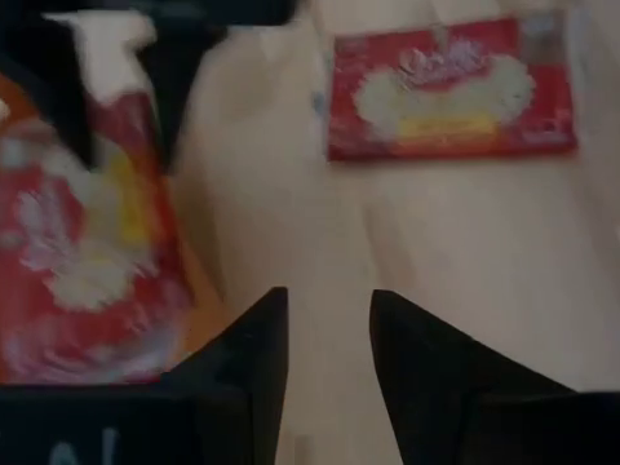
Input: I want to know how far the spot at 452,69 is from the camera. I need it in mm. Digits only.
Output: 296
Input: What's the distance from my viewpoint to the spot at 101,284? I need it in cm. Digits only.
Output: 21.4
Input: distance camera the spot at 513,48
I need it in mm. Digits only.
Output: 291
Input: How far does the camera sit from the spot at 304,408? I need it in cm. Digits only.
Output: 25.8
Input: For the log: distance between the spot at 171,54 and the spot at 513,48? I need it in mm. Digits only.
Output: 234
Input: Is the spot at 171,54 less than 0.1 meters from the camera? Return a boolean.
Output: false
